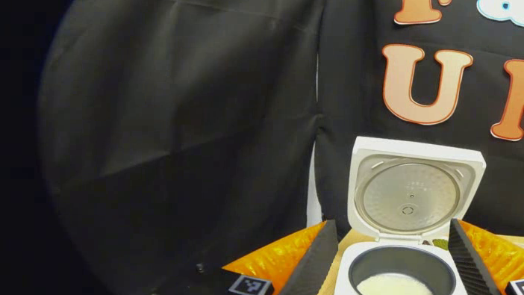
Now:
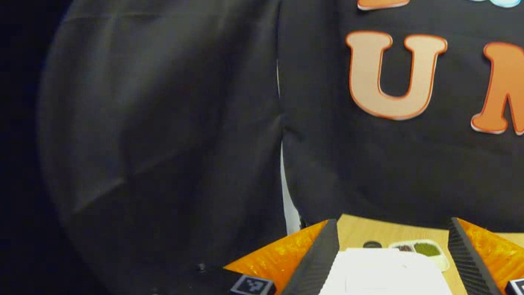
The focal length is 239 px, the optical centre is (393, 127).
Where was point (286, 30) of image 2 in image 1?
[327, 39]
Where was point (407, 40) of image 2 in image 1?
[438, 54]
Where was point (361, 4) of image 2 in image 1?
[397, 20]
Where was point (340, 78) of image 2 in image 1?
[374, 85]
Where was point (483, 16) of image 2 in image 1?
[504, 35]
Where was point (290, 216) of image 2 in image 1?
[312, 212]
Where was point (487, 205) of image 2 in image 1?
[501, 208]
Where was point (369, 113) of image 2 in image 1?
[399, 118]
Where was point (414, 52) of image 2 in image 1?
[443, 65]
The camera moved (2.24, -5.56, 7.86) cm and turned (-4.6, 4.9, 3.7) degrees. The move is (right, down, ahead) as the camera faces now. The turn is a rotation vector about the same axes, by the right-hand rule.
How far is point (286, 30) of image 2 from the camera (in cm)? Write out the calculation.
In image 1: (327, 39)
Lens distortion: too large to triangulate
Depth by eye ≈ 74.5 cm
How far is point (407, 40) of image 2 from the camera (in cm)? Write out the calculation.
In image 1: (438, 54)
Lens distortion: too large to triangulate
Depth by eye ≈ 66.0 cm
